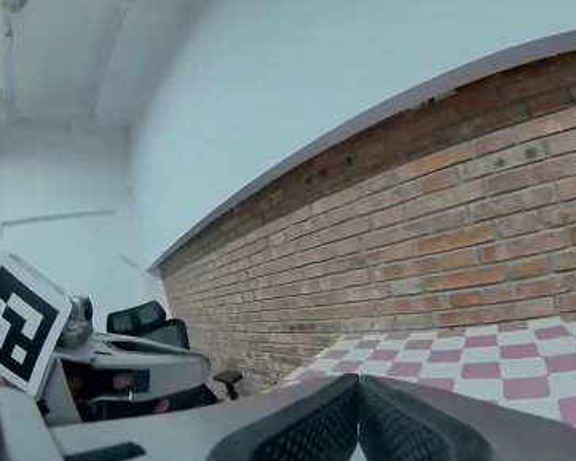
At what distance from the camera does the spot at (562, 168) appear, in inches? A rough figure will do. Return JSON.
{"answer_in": 13}
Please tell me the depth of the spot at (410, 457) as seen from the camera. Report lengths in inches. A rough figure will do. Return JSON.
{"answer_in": 2}
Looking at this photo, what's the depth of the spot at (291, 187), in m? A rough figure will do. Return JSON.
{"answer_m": 1.01}
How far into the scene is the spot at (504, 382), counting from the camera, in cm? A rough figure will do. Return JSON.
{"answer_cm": 27}
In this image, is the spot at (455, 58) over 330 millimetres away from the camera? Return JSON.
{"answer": true}
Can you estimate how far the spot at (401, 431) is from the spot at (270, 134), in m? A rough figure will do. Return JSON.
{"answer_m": 0.94}
